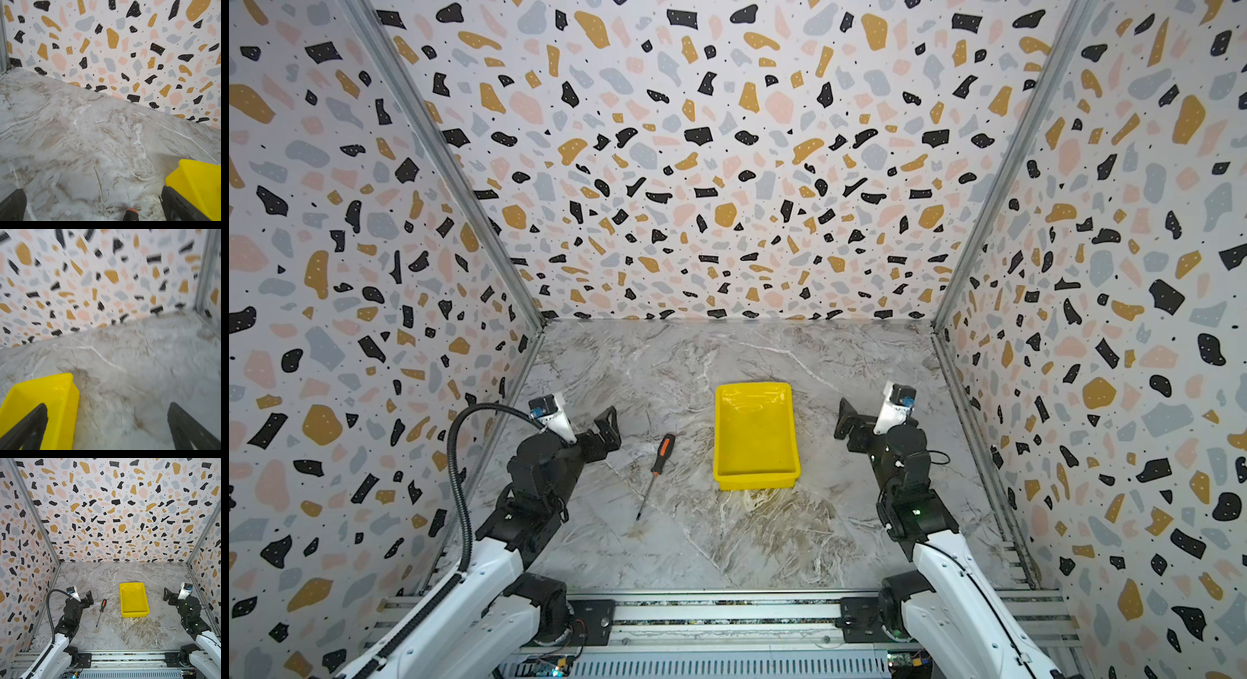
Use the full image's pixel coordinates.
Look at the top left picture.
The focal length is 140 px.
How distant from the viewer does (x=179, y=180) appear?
12.33 inches

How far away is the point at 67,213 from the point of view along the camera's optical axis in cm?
22.8

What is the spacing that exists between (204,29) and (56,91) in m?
0.509

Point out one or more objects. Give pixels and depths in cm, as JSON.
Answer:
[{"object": "bin", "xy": [218, 191], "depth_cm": 38.5}]

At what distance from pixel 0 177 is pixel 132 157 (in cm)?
29.7

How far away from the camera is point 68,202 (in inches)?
9.45

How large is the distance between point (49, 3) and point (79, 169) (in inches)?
17.57

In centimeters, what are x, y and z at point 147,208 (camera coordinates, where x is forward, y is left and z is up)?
(29.0, -7.6, -19.2)

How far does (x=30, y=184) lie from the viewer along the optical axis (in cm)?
23.6

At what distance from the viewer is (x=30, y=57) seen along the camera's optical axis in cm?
48.2

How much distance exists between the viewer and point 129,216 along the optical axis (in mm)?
241

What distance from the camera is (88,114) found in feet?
1.416

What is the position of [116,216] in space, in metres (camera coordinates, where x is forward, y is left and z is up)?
(0.255, -0.010, -0.189)

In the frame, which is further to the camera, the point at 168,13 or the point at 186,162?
the point at 168,13

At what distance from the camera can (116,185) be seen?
0.299 meters

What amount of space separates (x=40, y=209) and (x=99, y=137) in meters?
0.205

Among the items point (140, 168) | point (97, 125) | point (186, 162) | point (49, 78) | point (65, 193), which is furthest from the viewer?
point (49, 78)

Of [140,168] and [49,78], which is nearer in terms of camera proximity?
[140,168]
